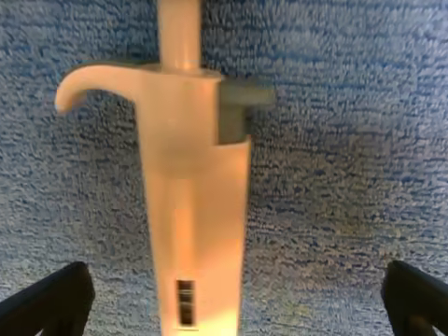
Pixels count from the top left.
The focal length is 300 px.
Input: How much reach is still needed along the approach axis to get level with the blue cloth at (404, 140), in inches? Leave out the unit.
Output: 1.1
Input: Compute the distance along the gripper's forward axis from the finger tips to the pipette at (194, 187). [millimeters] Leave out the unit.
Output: 6
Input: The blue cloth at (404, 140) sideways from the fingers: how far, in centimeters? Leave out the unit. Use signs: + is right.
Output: 5.6
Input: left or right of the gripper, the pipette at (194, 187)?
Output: left
